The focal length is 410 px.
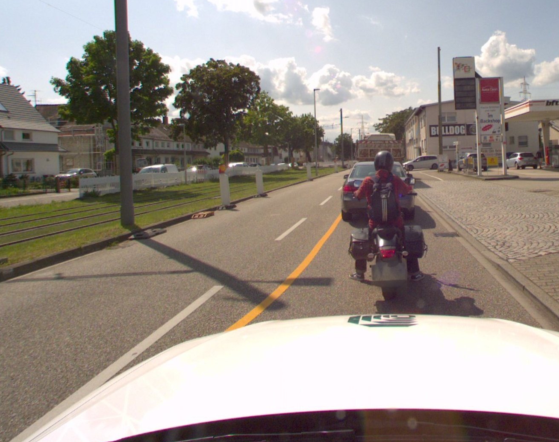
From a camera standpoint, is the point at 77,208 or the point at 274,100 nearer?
the point at 77,208

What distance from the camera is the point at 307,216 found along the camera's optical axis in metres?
11.5

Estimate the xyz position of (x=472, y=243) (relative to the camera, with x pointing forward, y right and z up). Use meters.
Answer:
(6.93, 3.40, -0.43)

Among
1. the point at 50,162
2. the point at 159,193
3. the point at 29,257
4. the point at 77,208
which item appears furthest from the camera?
the point at 50,162

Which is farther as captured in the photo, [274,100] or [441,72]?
[274,100]

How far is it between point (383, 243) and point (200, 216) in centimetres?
941

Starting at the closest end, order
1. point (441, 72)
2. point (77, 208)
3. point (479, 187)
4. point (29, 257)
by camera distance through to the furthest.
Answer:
point (29, 257), point (479, 187), point (77, 208), point (441, 72)

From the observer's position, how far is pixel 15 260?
8.12m

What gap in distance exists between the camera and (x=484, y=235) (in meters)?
7.25

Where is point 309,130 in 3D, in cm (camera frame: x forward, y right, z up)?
(7711, 588, 1670)

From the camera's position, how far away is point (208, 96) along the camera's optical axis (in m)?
43.4

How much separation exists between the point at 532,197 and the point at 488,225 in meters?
5.10

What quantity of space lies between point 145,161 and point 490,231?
61.7 meters

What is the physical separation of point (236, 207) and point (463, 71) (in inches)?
649

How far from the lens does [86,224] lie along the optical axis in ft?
44.8

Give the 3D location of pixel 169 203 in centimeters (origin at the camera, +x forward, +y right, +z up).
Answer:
(1897, -433, 83)

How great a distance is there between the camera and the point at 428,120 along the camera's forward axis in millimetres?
45687

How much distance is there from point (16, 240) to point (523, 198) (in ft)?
44.0

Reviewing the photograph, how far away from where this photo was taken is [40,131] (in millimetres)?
46400

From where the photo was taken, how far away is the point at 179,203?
1899 centimetres

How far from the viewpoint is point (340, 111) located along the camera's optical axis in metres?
67.7

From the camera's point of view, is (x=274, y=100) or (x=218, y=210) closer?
(x=218, y=210)

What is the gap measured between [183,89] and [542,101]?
3298cm
